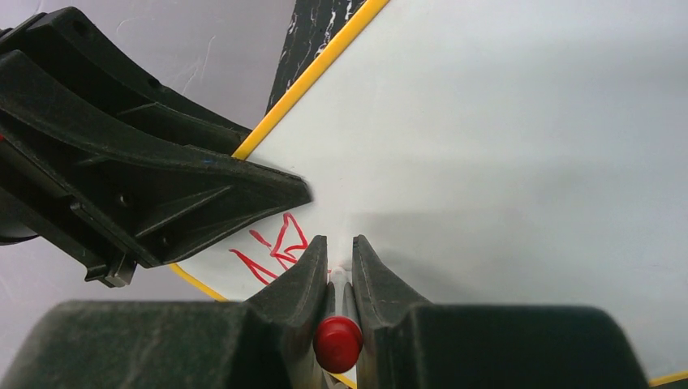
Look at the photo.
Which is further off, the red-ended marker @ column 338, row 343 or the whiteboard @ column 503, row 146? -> the whiteboard
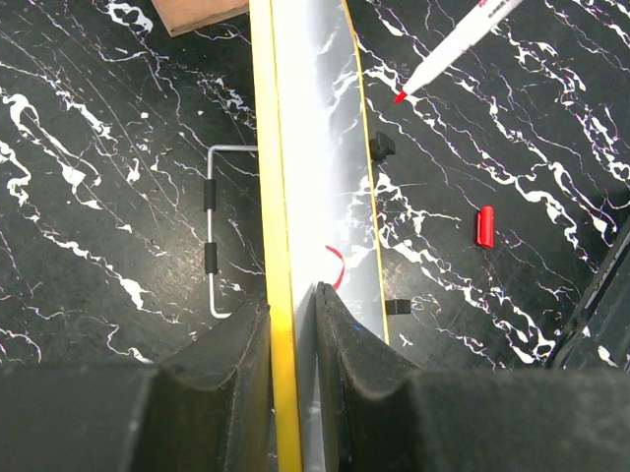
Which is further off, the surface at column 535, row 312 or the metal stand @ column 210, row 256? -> the surface at column 535, row 312
